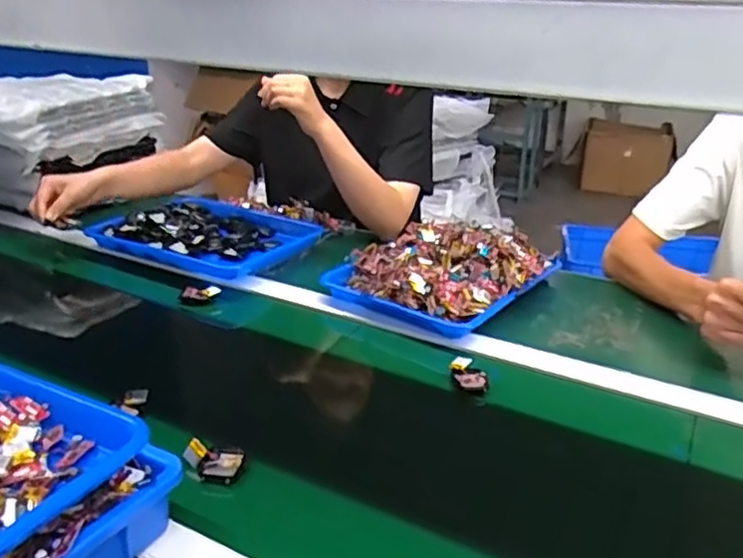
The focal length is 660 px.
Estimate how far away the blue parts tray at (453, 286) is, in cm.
97.6
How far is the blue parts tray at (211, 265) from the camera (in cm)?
111.0
